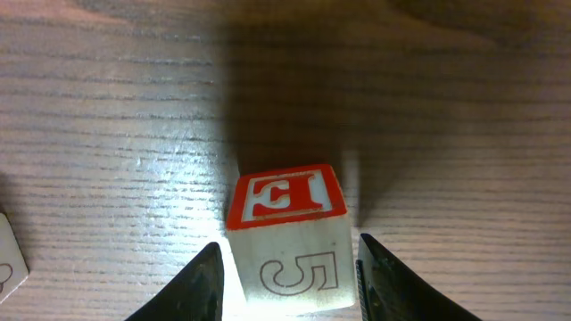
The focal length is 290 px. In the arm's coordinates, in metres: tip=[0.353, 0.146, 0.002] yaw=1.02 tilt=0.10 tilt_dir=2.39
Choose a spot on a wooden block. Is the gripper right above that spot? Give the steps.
Wooden block: at (16, 264)
Going straight down, the gripper lands at: (282, 265)
Offset right in the image: about -0.096 m
Offset up in the image: about -0.006 m
Image right, in the arm's axes = (cos(yaw), sin(yaw)) = (cos(1.02), sin(1.02)) = (0.523, 0.852)
Image up, in the arm's axes = (-sin(yaw), cos(yaw)) = (-0.852, 0.523)
Move = offset right * image right + offset up * image up = -0.096 * (0.523, 0.852) + (-0.006) * (-0.852, 0.523) = (-0.045, -0.085) m
Target = tip + move = (0.353, 0.146) + (-0.045, -0.085) = (0.308, 0.061) m
Distance to move = sqrt((-0.045)^2 + (-0.085)^2) = 0.096 m
Lined up (within 0.02 m)? 0.096 >= 0.02, so no
